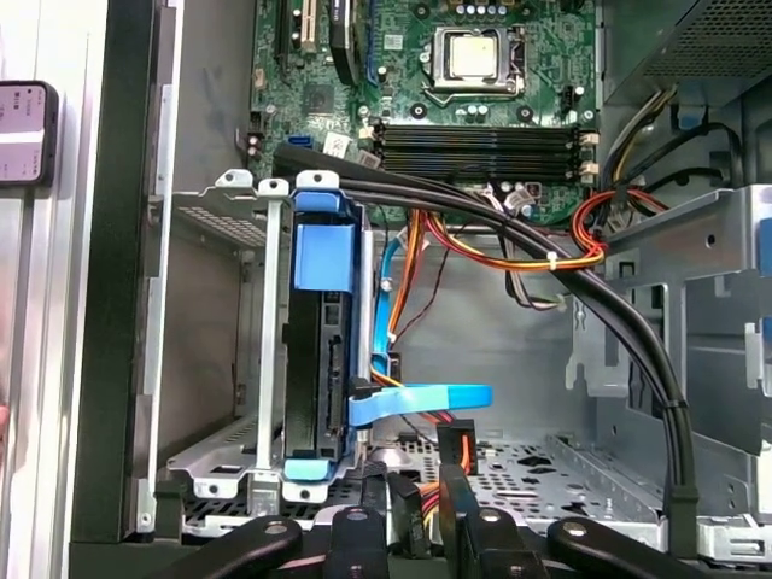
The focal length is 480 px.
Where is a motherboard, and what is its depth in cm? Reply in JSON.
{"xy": [465, 93], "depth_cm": 33.3}
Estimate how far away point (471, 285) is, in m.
0.343
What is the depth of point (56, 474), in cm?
34.6
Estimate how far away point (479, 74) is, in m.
0.329
